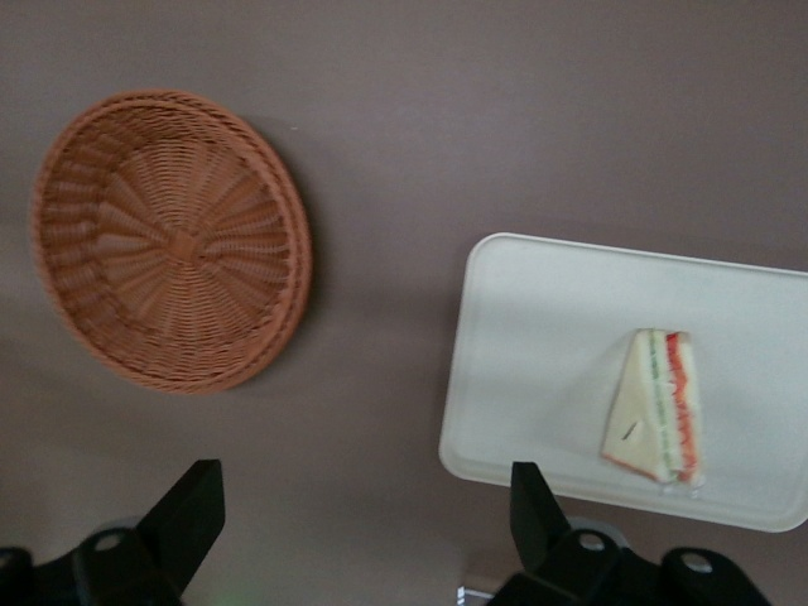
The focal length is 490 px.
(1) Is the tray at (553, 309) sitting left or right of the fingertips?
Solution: right
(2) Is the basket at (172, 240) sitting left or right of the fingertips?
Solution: left
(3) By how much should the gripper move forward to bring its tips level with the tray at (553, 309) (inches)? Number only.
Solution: 12.8
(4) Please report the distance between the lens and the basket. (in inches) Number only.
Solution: 20.3
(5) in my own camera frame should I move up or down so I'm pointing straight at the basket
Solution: up
